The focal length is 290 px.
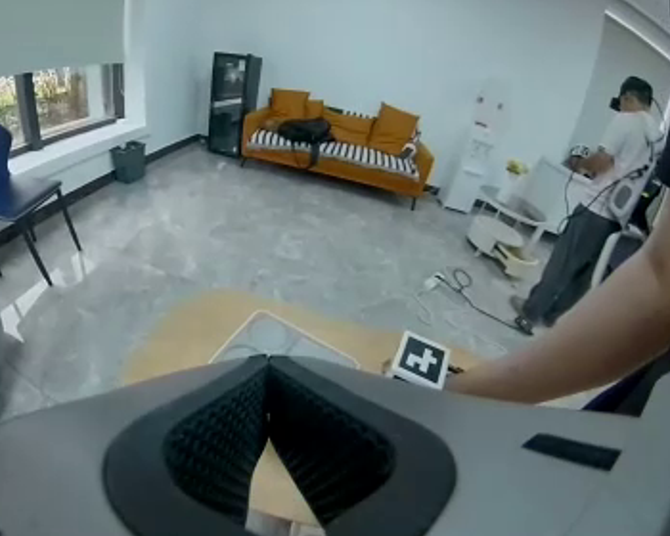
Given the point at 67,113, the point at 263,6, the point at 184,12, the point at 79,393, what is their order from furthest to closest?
the point at 263,6, the point at 184,12, the point at 67,113, the point at 79,393

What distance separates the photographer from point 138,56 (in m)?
1.66

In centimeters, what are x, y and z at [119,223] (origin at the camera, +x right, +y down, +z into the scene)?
(-142.2, -26.4, 156.8)

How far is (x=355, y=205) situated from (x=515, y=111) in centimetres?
207.7

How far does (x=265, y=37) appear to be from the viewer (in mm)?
2442

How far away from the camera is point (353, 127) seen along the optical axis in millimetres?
2835

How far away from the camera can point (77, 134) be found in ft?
5.17

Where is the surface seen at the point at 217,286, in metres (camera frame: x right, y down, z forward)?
(-0.607, 0.108, 1.435)

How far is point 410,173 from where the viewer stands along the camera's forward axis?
2.57 meters

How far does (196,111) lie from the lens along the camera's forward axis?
9.212 ft

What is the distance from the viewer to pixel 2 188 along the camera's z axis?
2.701ft

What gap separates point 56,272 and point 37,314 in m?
0.31

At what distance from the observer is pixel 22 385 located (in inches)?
27.81

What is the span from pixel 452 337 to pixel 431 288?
0.39 metres

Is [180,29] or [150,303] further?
[180,29]

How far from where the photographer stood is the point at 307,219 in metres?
2.19

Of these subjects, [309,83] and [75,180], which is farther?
[309,83]

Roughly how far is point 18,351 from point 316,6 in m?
3.61

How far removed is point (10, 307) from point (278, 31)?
3327 mm

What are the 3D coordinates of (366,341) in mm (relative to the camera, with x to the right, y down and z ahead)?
(87, 197, 794)

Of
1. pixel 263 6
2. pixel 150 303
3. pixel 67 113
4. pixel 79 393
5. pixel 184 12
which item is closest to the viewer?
pixel 79 393

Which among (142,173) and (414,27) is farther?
(414,27)

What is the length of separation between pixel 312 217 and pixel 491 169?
223.2cm
